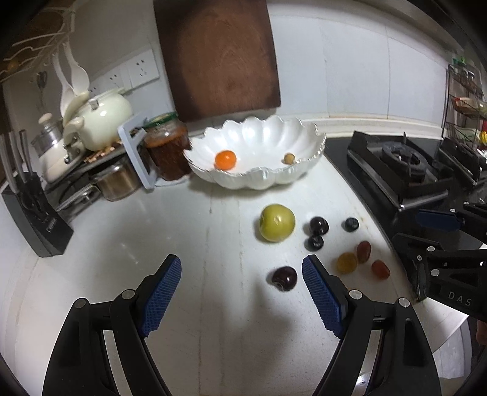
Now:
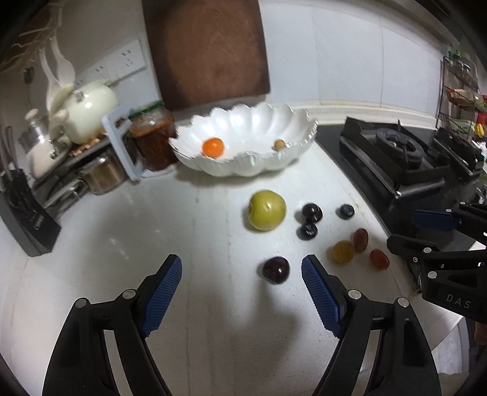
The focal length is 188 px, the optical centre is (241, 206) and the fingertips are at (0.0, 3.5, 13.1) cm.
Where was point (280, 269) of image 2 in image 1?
[289, 278]
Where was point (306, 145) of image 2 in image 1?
[314, 160]
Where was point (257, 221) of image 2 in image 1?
[267, 233]
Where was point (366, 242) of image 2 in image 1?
[369, 254]
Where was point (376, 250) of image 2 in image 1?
[378, 261]
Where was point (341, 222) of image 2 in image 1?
[346, 235]
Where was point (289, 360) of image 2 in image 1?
[293, 361]
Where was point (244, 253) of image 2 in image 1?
[255, 263]
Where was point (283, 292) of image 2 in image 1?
[290, 299]
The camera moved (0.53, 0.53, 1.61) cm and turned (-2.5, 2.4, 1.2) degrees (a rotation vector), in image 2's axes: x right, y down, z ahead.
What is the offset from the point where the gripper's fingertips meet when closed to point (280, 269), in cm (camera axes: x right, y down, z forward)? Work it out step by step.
Same point in image 1: (289, 278)
Lens distortion: small
With the camera's turn undone = (289, 278) rotated by (2.5, -2.4, -1.2) degrees = (281, 267)
Shift in y = 267 - 269 = -2 px, too small to triangulate
Depth by eye: about 17.2 cm
Right of the camera: about 3.9 cm
Down from the camera: about 6.1 cm
Offset = (right, down, depth) - fingertips = (3.9, 6.1, 17.2) - (0.0, 3.5, 13.1) = (3.9, 2.6, 4.1) cm
Between the fingers? no
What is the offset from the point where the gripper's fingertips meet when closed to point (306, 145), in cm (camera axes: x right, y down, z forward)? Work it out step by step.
Same point in image 1: (314, 160)
Lens distortion: small
With the camera's turn undone = (314, 160) rotated by (2.5, -2.4, -1.2) degrees = (305, 151)
Shift in y = 151 - 145 = 6 px, too small to triangulate
Depth by eye: about 27.1 cm
Right of the camera: about 10.2 cm
Down from the camera: about -9.6 cm
Offset = (right, down, depth) - fingertips = (10.2, -9.6, 27.1) - (0.0, 3.5, 13.1) = (10.2, -13.1, 14.0) cm
Between the fingers? no
